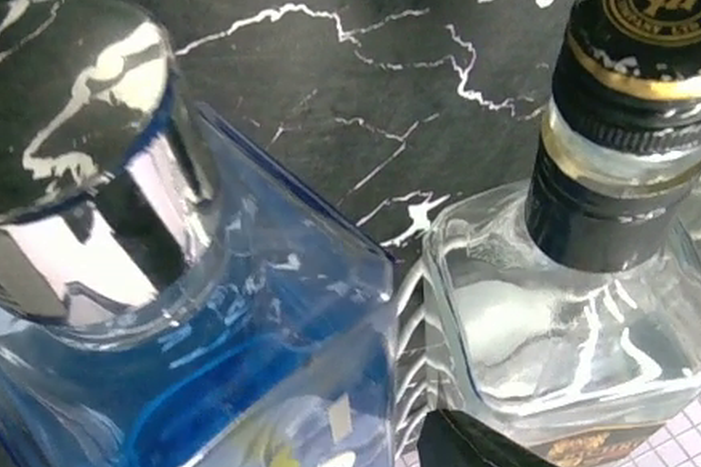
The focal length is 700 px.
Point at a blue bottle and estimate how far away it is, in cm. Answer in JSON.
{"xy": [159, 313], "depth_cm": 8.8}
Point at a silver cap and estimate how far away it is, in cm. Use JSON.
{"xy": [47, 162], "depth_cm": 6.8}
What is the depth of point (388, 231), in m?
0.21
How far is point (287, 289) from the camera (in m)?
0.10
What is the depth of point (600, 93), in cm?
10.6
